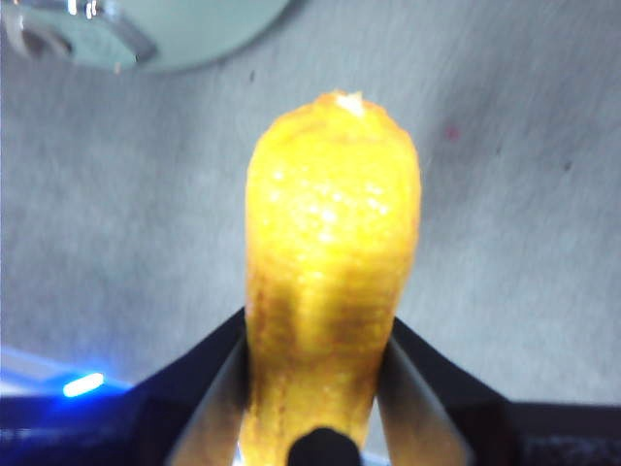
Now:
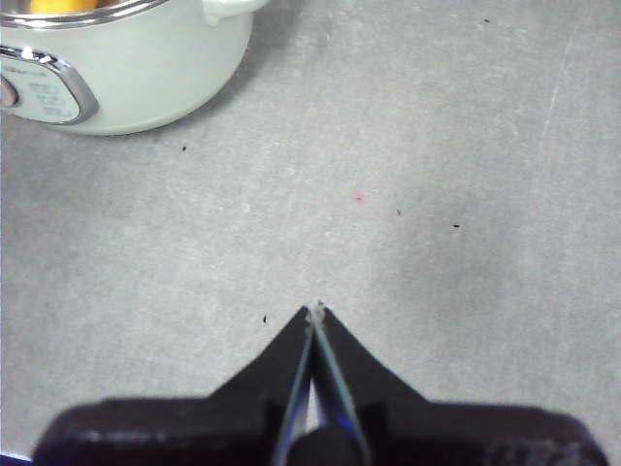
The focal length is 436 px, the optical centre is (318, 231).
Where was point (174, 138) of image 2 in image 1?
[240, 62]
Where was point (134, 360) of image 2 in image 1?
[223, 308]
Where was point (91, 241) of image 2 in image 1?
[169, 189]
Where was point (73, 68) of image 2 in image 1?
[122, 16]
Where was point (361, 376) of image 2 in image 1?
on the gripper
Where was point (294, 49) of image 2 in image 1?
out of view
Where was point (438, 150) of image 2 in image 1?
[558, 64]
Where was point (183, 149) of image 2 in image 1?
[251, 76]
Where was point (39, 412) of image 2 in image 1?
[144, 352]
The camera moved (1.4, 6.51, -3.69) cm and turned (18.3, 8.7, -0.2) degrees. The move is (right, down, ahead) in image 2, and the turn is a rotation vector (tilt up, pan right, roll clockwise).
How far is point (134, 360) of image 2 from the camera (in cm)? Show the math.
Same point in image 1: (223, 308)
Lens distortion: small
With the camera's turn undone = (223, 308) rotated by (-18.3, -8.7, 0.2) degrees = (133, 474)
Parallax in y = 474 - 360 = 114 px
Pixels from centre = 474 - 231 = 243 px
Depth = (focal length * move down - pixels from centre * move ahead) / parallax = (436 * 6.51 - 243 * (-3.69)) / 114 = (2838.36 - (-896.67)) / 114 = 3735.03 / 114 = 32.8 cm
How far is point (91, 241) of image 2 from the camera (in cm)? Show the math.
Same point in image 1: (169, 189)
Lens distortion: small
With the camera's turn undone = (169, 189) rotated by (-18.3, -8.7, 0.2) degrees = (86, 332)
Parallax in y = 332 - 241 = 91 px
Pixels from centre = 332 - 231 = 101 px
Depth = (focal length * move down - pixels from centre * move ahead) / parallax = (436 * 6.51 - 101 * (-3.69)) / 91 = (2838.36 - (-372.69)) / 91 = 3211.05 / 91 = 35.3 cm
